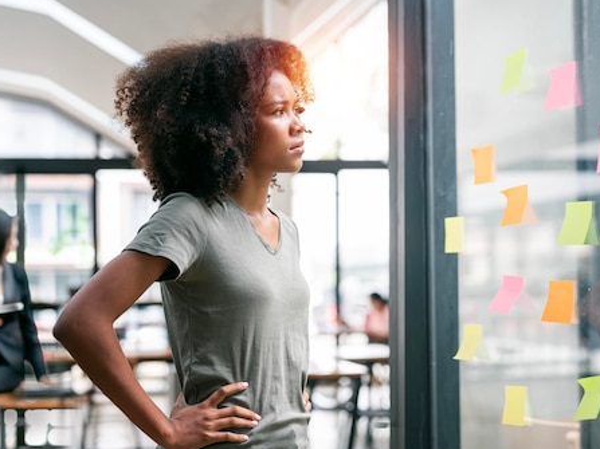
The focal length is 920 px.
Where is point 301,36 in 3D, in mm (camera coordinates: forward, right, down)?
(5992, 9, -1221)

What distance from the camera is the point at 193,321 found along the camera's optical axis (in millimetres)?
1239

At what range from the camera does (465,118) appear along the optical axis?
2.28 meters

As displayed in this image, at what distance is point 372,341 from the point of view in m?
5.86

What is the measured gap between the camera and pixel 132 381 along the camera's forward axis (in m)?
1.24

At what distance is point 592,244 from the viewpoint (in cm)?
165

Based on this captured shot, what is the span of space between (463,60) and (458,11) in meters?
0.13

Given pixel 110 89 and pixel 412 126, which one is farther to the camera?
pixel 110 89

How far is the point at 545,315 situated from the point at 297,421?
2.43 ft

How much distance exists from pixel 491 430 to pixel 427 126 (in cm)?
80

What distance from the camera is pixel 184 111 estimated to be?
1.34 meters

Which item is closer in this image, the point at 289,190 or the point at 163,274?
the point at 163,274

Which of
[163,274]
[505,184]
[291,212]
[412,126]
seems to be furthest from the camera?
[291,212]

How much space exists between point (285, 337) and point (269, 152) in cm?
28

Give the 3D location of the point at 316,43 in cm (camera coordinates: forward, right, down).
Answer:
(605, 11, -119)

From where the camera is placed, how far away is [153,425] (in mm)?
1241

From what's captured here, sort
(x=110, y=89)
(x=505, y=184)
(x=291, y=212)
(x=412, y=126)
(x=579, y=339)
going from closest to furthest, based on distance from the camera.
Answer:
(x=579, y=339)
(x=505, y=184)
(x=412, y=126)
(x=291, y=212)
(x=110, y=89)

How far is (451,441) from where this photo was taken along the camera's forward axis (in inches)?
92.2

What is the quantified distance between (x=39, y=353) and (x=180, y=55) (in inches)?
135

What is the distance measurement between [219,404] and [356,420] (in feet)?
13.4

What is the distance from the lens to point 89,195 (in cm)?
800

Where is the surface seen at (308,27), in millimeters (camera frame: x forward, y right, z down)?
(5736, 51, -1227)

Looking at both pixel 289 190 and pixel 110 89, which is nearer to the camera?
pixel 289 190
